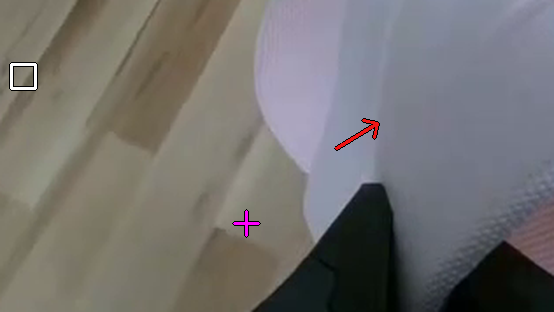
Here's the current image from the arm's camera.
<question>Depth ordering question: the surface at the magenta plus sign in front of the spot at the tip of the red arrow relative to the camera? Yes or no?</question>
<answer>No</answer>
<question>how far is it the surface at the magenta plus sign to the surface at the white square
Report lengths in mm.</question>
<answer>152 mm</answer>
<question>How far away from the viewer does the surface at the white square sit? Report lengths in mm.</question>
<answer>327 mm</answer>
